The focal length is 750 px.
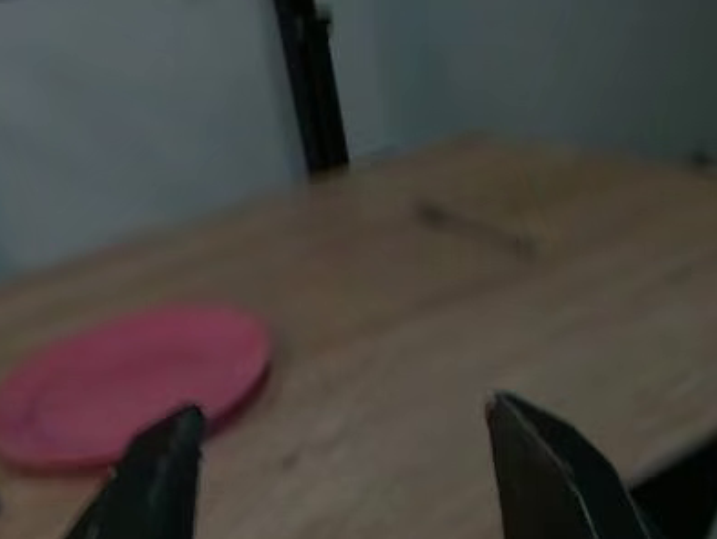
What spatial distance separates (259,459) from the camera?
1.371 feet

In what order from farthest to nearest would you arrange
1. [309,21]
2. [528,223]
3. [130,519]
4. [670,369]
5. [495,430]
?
[309,21] → [528,223] → [670,369] → [495,430] → [130,519]

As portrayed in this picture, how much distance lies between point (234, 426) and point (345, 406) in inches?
2.76

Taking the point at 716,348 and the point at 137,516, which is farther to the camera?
the point at 716,348

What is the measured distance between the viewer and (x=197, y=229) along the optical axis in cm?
80.9

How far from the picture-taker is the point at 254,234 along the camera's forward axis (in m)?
0.778

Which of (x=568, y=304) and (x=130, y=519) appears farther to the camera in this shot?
(x=568, y=304)

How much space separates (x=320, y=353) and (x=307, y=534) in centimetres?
17.7

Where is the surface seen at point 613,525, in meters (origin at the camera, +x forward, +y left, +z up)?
(0.078, -0.026, -0.027)

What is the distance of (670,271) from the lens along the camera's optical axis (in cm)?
56.1

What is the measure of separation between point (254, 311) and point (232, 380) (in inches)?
4.64

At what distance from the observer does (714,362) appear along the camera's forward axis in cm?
44.8

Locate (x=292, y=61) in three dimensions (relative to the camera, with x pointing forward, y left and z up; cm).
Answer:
(121.1, 10.7, 33.1)

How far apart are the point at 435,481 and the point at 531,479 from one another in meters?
0.300

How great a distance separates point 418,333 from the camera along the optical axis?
0.524 meters

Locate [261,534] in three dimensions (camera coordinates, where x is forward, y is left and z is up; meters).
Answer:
(0.361, 0.048, -0.133)

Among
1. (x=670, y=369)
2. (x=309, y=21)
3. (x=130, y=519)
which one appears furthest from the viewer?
(x=309, y=21)

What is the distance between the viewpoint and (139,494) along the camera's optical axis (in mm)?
81

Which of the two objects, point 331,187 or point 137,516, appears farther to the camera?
point 331,187

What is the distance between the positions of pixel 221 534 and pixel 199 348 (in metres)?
0.188

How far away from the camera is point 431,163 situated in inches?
35.20

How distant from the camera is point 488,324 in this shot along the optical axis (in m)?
0.522
